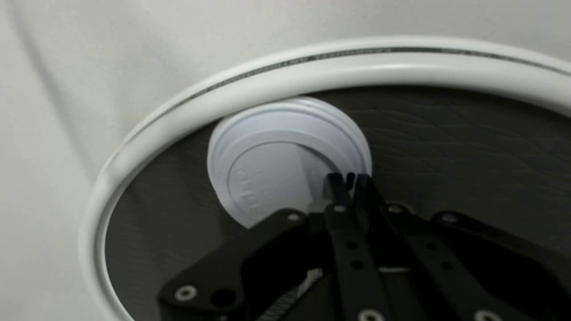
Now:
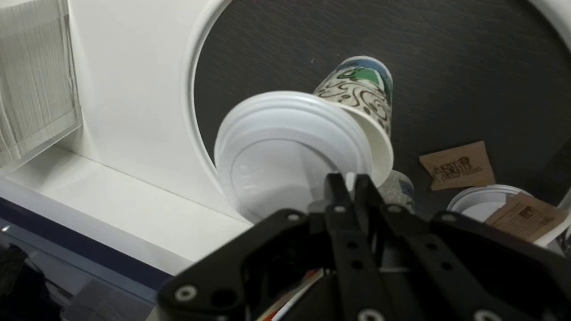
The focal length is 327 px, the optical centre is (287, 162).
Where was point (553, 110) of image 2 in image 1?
out of view
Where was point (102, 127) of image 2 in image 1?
out of view
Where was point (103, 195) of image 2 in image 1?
out of view
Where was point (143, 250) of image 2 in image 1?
out of view
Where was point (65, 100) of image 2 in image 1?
out of view
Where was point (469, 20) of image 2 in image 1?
[497, 159]
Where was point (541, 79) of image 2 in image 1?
out of view
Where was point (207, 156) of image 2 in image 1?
out of view
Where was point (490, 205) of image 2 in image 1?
out of view
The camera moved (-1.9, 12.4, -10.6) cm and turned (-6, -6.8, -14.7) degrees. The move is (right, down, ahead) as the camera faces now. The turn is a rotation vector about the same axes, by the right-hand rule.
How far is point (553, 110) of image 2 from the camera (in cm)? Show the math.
Same point in image 1: out of view, so can't triangulate
Depth ≈ 27.2 cm
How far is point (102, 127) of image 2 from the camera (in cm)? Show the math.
Same point in image 1: out of view, so can't triangulate
Depth ≈ 55.1 cm
